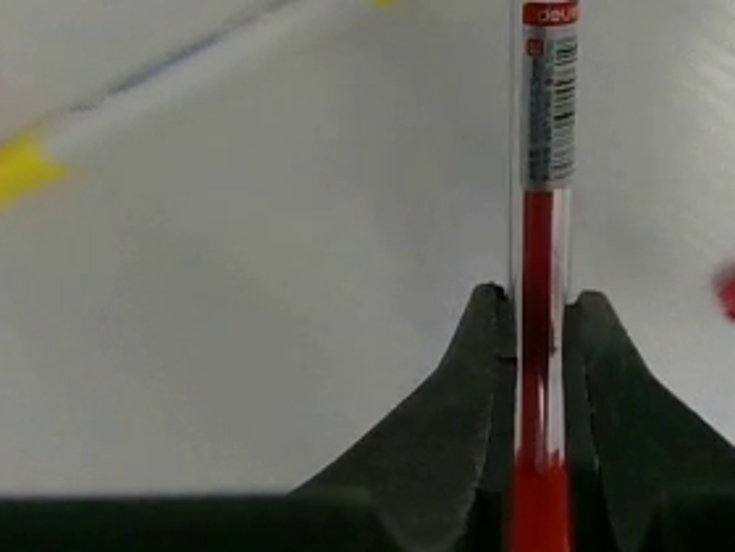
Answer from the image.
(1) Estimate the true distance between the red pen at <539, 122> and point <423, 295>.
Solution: 0.123 meters.
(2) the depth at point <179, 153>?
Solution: 0.253 meters.
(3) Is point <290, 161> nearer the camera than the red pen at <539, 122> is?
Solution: No.
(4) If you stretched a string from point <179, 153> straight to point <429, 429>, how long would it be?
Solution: 0.171 meters.
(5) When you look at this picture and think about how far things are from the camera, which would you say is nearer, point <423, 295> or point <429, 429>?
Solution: Point <429, 429>.
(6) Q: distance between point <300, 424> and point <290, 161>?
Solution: 0.068 meters.
